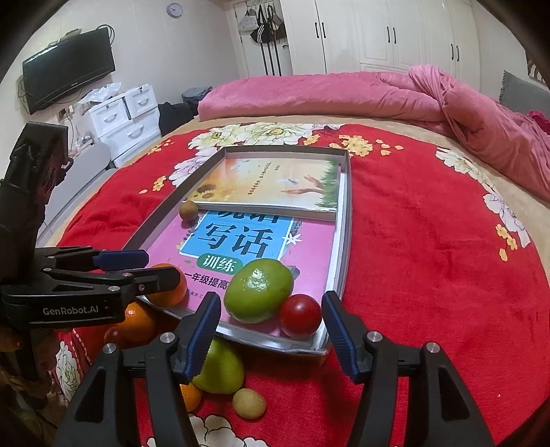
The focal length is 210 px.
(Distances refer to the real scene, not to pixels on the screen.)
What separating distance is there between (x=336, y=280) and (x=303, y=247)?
0.053 m

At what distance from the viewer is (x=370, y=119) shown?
519mm

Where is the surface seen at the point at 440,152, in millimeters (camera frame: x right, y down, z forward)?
(339, -179, 297)

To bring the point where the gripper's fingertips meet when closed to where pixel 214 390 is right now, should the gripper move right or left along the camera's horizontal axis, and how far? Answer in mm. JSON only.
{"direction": "left", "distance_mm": 40}

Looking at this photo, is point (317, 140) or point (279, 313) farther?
point (317, 140)

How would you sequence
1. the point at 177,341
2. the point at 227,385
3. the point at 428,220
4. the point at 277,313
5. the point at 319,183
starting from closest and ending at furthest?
the point at 177,341, the point at 227,385, the point at 277,313, the point at 428,220, the point at 319,183

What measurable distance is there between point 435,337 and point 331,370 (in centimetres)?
8.9

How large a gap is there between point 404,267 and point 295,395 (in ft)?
0.476

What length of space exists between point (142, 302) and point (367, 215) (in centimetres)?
24.8

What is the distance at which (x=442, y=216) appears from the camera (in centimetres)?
19.5

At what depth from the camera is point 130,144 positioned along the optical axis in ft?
3.582

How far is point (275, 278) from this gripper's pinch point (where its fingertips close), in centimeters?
1.8

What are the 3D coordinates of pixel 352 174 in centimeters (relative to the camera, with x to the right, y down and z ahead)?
(11.8, -9.9, 28.8)

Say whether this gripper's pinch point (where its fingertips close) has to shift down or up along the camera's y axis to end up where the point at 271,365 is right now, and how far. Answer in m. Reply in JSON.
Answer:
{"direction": "down", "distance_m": 0.055}

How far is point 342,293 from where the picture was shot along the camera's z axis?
0.437 ft

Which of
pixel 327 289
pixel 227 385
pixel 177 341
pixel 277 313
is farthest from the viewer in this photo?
pixel 327 289

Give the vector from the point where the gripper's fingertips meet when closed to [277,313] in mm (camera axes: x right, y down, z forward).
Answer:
(2, 15, 14)

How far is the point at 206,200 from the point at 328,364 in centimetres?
23.5

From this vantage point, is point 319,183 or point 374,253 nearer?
point 374,253

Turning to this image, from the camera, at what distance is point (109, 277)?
0.100 m

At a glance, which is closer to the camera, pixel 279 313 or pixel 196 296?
pixel 279 313

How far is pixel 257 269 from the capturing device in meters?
0.149

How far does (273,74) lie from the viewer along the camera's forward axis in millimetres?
2470

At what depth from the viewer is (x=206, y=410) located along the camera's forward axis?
0.373 ft

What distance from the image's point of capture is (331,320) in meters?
0.093

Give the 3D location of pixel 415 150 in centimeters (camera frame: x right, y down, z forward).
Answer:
(26.9, -17.0, 30.4)

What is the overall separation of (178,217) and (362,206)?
9.40 inches
